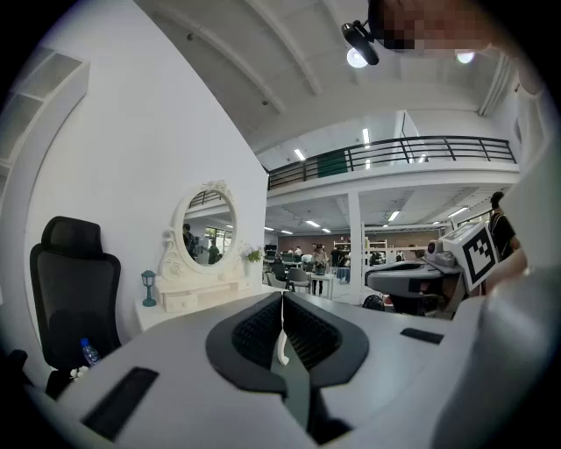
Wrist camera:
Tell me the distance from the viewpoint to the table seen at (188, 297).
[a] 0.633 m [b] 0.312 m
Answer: a
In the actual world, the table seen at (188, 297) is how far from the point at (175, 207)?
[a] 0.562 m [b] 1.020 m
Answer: a
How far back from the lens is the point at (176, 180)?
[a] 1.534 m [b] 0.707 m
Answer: b
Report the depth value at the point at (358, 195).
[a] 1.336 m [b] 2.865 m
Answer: b
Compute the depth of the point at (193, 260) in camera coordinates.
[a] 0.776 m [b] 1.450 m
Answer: a
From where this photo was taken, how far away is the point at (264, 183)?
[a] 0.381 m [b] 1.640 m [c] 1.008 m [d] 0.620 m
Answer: b
